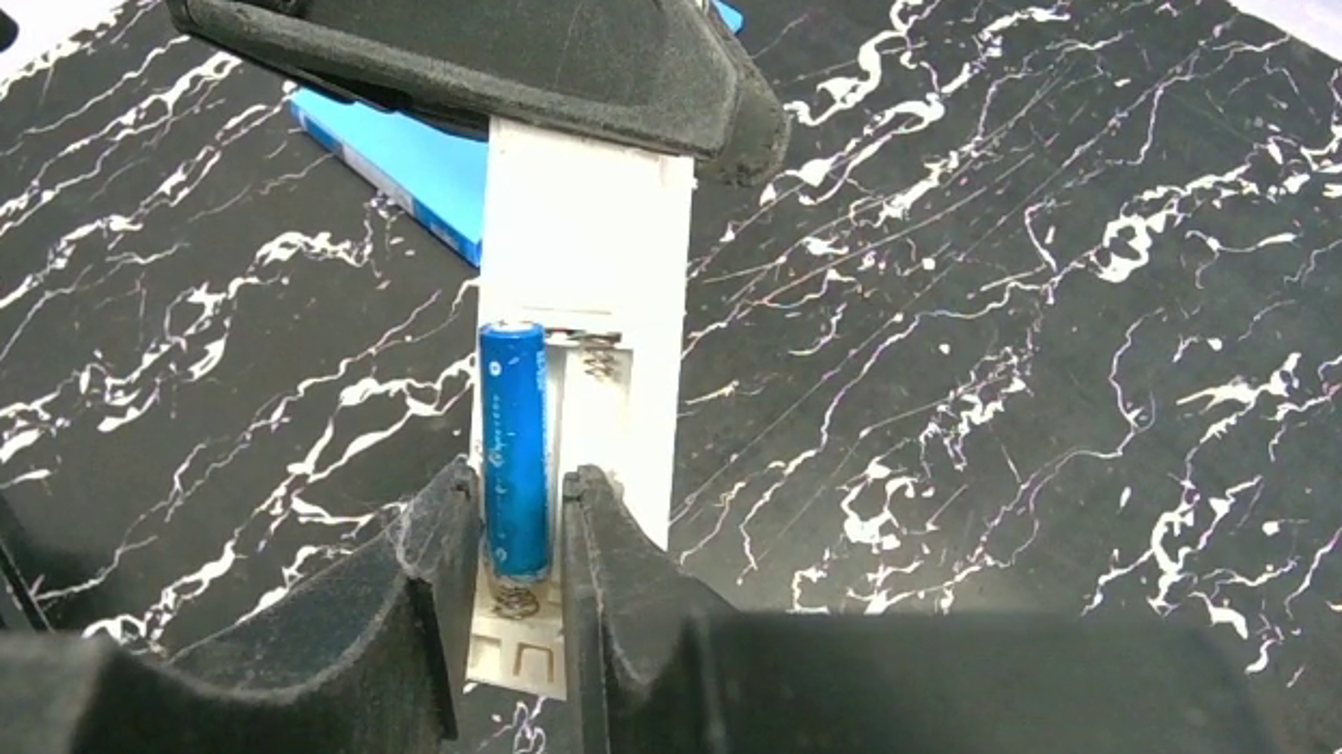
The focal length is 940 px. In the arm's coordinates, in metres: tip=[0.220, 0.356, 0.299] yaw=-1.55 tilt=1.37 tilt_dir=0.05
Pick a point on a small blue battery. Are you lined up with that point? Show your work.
Small blue battery: at (513, 449)
Going straight down, the gripper lands at: (514, 488)
Gap right in the image ≈ 0.002 m
Gap up in the image ≈ 0.001 m
Image right, in the arm's axes = (cos(yaw), sin(yaw)) = (cos(-1.55), sin(-1.55)) = (0.021, -1.000)
Image up, in the arm's axes = (-sin(yaw), cos(yaw)) = (1.000, 0.021)
Move = gap right * image right + gap up * image up = 0.002 * (0.021, -1.000) + 0.001 * (1.000, 0.021) = (0.001, -0.002) m
Goal = tip + move = (0.220, 0.356) + (0.001, -0.002) = (0.221, 0.354) m
Distance to move = sqrt(0.001^2 + (-0.002)^2) = 0.002 m
Lined up (within 0.02 m)? 0.002 < 0.02, so yes
